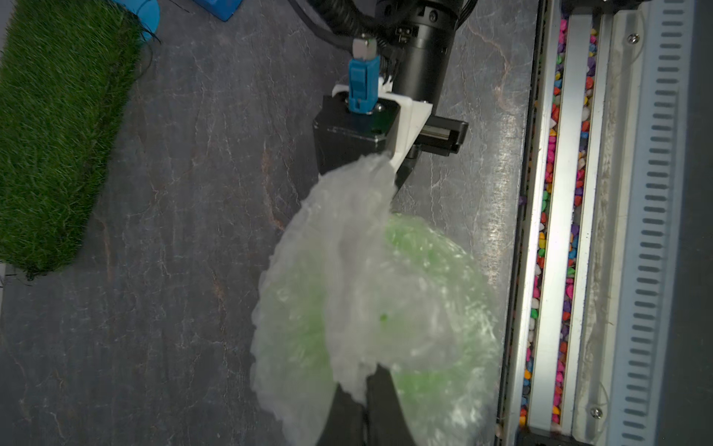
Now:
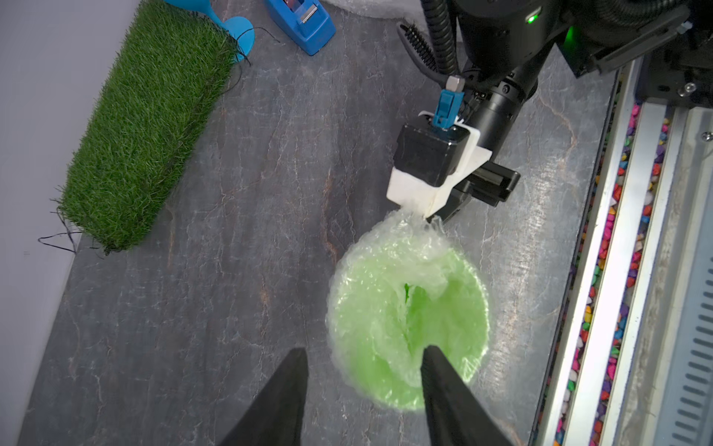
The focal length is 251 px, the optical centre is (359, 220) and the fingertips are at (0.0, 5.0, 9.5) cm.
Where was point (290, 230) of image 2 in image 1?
[233, 215]
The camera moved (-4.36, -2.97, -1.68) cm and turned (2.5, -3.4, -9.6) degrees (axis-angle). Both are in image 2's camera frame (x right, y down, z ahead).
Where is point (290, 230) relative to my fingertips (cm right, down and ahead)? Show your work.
In image 1: (233, 215)
Lens distortion: small
Corrected for the turn = (233, 215) rotated by (-2.5, 3.4, 9.6) degrees = (253, 207)
Parallax in x = 253 - 290 = -37 px
Pixels from centre = 253 - 359 = -106 px
Depth = (focal length · move right - pixels from centre · move ahead) / parallax = (251 · (-4.36) - (-106) · (-1.68)) / (-37) = (-1094.36 - 178.08) / (-37) = -1272.44 / (-37) = 34.4 cm
Right of the camera = (x - centre x) · depth / focal length = (290 - 359) · 34.4 / 251 = -9.5 cm
Down from the camera = (y - centre y) · depth / focal length = (230 - 220) · 34.4 / 251 = 1.4 cm
Offset = (right, down, depth) - fingertips = (-9.5, 1.4, 34.4) - (0.0, 5.0, 9.5) = (-9.5, -3.6, 24.9) cm
Would the fingertips close on that exact spot? no
